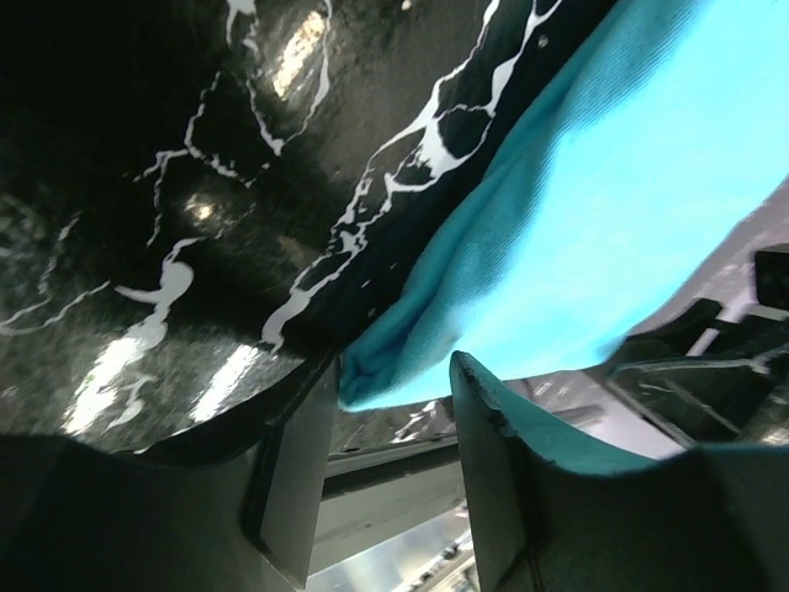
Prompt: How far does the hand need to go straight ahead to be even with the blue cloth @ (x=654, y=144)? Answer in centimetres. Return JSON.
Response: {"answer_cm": 4.8}

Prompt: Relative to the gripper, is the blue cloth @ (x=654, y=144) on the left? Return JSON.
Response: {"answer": false}

